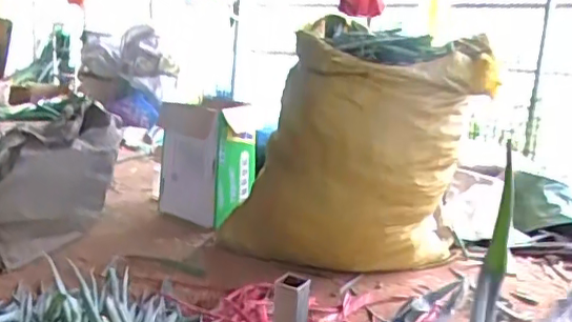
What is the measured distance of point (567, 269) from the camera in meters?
1.817

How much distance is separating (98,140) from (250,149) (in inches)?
22.49

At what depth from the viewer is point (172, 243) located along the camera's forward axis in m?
2.153

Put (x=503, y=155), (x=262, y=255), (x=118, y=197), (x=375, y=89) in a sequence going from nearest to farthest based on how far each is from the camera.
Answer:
(x=375, y=89), (x=262, y=255), (x=503, y=155), (x=118, y=197)

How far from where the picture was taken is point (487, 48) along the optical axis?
4.945 ft

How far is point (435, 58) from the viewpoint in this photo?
1524 millimetres

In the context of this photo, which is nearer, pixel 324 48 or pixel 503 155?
pixel 324 48

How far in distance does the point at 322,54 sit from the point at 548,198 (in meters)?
0.926

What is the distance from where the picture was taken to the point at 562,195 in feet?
6.583

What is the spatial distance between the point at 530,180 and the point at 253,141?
1012 mm

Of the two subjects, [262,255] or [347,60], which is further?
[262,255]

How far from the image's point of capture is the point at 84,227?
7.566 ft

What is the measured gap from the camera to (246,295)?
1.620 meters

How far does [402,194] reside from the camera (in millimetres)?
1732

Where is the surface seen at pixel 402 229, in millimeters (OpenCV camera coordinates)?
(337, 200, 1761)

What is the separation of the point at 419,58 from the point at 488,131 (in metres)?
0.750

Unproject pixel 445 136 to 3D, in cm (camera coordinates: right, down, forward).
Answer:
(42.8, -6.6, 163.2)

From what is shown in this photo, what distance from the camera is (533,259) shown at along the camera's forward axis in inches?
73.30

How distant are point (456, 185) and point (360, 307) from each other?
0.698 m

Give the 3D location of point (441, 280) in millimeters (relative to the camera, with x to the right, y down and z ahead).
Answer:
(463, 356, 1814)

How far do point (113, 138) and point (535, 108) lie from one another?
1.545 meters

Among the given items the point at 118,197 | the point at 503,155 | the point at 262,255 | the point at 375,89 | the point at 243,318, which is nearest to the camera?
the point at 243,318

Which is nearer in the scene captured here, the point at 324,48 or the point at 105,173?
the point at 324,48
